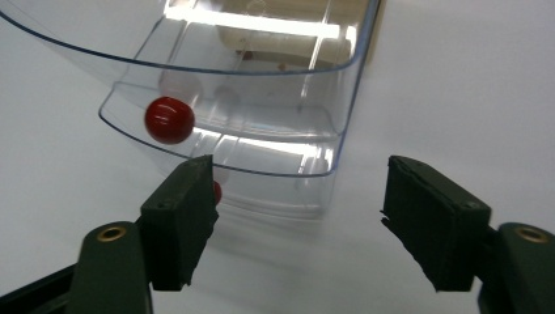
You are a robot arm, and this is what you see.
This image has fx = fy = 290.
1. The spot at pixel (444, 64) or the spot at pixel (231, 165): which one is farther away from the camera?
the spot at pixel (444, 64)
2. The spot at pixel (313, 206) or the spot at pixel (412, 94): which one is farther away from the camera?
the spot at pixel (412, 94)
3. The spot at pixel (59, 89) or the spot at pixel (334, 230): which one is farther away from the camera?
the spot at pixel (59, 89)
